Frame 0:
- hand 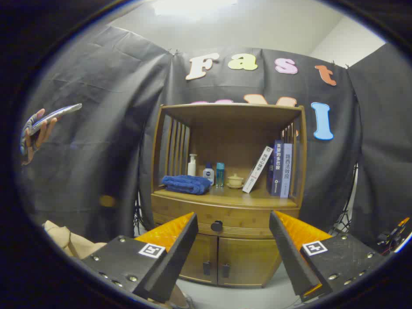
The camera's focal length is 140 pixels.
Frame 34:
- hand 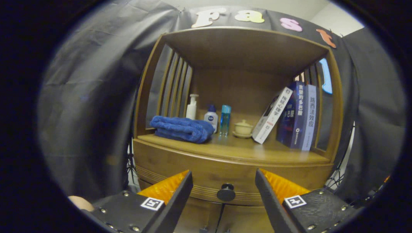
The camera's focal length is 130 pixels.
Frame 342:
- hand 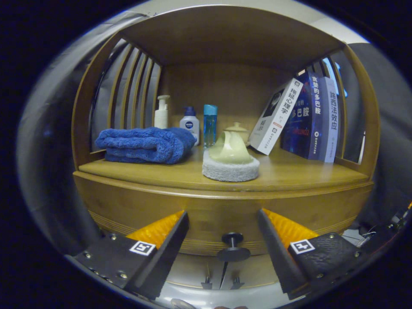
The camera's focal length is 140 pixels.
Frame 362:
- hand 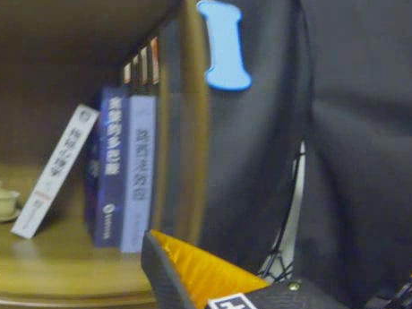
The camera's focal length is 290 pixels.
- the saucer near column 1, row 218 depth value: 389 millimetres
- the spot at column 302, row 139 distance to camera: 1002 millimetres
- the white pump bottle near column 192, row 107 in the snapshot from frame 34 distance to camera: 560 millimetres
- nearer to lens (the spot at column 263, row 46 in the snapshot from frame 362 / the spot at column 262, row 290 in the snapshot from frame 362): the spot at column 262, row 290 in the snapshot from frame 362
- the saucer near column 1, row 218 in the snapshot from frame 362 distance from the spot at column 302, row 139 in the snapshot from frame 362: 929 millimetres
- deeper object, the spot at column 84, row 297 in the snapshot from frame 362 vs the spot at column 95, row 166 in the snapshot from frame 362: the spot at column 95, row 166 in the snapshot from frame 362
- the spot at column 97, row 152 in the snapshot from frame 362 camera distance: 401 millimetres
